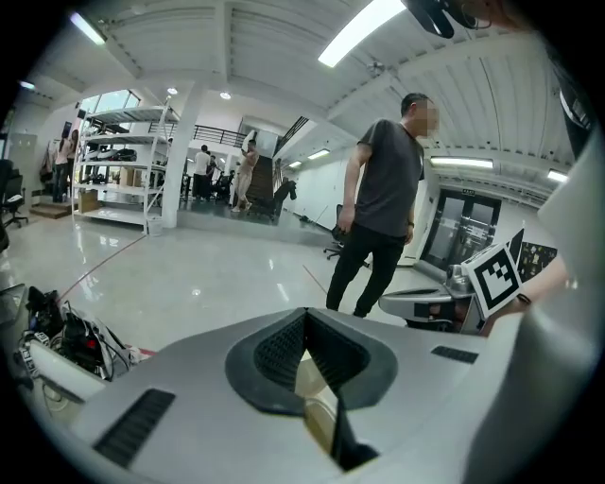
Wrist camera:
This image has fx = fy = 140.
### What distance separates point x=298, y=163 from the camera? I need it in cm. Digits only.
548.8

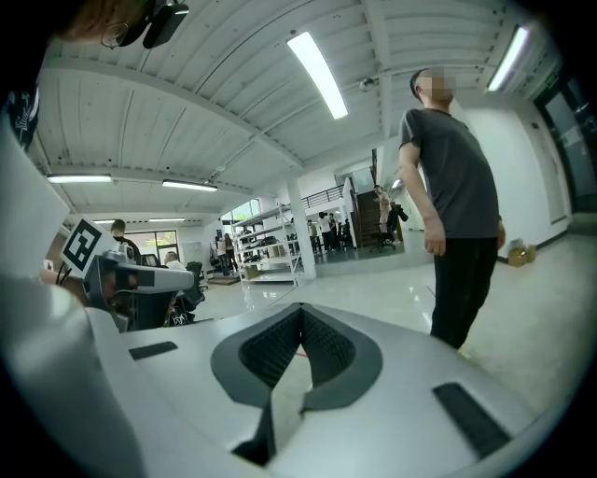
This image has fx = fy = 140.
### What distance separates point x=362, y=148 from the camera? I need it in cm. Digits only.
256.1

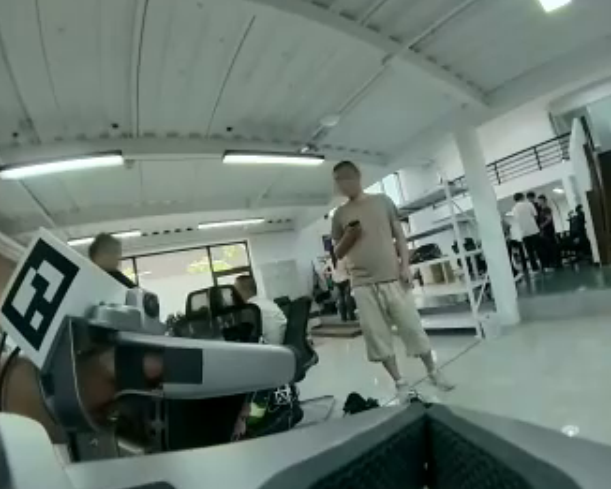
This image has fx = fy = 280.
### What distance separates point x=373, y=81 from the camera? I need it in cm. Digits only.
260.8

